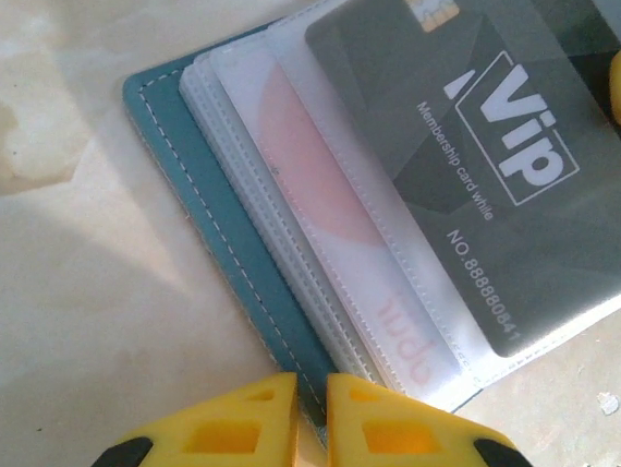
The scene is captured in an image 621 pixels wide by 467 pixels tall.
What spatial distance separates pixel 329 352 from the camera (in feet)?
0.302

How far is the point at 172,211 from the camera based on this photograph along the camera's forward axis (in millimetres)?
95

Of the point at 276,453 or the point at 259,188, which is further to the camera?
the point at 259,188

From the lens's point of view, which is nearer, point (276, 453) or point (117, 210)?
point (276, 453)

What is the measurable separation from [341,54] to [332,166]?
25 millimetres

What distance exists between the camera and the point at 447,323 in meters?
0.089

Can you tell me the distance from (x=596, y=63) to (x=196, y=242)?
9.2cm

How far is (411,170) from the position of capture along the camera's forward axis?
0.089 m

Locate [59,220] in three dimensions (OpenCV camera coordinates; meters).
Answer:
(-0.051, -0.003, 0.087)

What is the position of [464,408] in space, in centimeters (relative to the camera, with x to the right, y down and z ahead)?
(3.9, 4.5, 10.8)

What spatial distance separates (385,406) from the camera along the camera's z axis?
0.242ft

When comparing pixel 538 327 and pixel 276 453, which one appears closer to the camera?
pixel 276 453

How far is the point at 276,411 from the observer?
7.2 centimetres

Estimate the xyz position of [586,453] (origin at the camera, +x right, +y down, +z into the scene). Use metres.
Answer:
(0.077, 0.061, 0.118)

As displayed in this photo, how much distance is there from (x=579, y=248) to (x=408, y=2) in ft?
0.207

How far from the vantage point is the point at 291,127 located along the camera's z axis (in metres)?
0.091

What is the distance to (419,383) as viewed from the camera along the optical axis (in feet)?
0.292

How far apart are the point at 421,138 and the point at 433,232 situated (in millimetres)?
20

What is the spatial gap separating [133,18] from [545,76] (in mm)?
93

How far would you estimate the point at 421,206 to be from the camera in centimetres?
8.9

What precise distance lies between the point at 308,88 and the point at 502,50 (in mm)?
42
